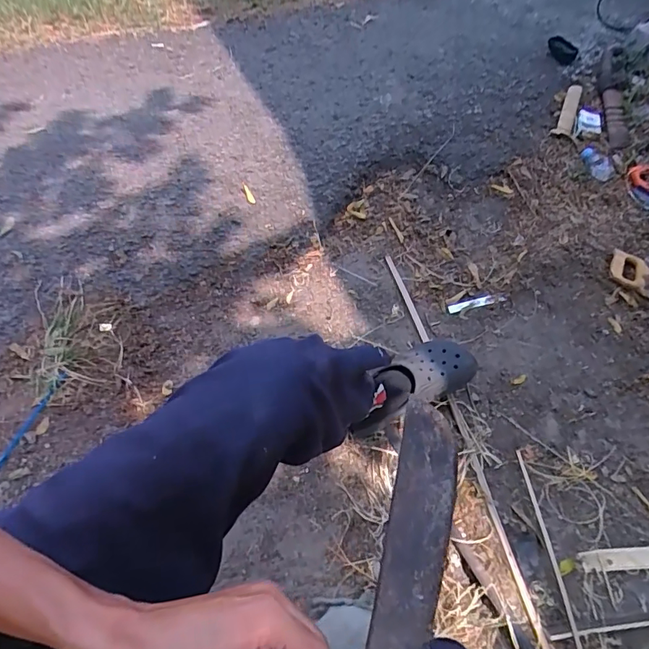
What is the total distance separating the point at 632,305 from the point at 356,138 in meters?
0.868

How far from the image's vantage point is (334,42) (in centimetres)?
173.8

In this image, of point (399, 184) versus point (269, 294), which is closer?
point (269, 294)

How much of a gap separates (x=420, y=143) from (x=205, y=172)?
64.5 centimetres

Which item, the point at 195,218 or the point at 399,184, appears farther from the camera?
the point at 399,184

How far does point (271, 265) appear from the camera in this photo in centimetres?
118.4

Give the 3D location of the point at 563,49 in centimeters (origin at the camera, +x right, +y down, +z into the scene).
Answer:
(82.6, -94.9, 160.8)

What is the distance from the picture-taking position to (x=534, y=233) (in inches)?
49.79

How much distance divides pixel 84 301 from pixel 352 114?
957 millimetres

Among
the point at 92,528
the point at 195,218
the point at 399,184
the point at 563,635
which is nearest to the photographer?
the point at 92,528

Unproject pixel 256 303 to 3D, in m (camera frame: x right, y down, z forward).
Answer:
(-0.163, -0.051, 1.123)

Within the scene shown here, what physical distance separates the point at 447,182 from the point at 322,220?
0.400m

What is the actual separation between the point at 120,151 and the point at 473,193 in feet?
3.431

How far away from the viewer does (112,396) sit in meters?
0.981

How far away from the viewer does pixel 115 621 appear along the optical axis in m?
0.285

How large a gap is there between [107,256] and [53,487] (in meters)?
0.815

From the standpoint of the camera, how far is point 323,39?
1.766 m

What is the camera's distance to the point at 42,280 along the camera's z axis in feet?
3.625

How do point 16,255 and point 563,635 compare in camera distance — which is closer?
point 563,635

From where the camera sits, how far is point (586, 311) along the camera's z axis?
3.701 ft

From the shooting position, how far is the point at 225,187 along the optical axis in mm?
1259

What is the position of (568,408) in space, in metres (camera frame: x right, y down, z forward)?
(0.519, 0.178, 0.987)

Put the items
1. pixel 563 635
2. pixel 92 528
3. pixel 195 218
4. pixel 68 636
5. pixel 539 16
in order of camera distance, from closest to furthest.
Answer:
pixel 68 636
pixel 92 528
pixel 563 635
pixel 195 218
pixel 539 16
